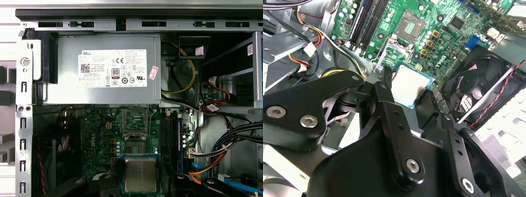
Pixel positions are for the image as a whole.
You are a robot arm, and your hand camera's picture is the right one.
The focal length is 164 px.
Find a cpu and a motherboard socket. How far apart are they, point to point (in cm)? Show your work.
Cpu: at (409, 84), depth ~ 14.9 cm
Motherboard socket: at (411, 25), depth ~ 27.9 cm
Gap across the image ~ 11.3 cm
Depth gap = 27.9 - 14.9 = 13.0 cm
Straight-line distance = sqrt(gap across the image**2 + depth gap**2) = sqrt(11.3**2 + 13.0**2) = 17.2 cm
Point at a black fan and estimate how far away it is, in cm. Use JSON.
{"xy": [476, 90], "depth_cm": 21.2}
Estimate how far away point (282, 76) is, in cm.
22.7
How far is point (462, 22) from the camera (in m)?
0.27
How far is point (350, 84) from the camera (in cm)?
10.1
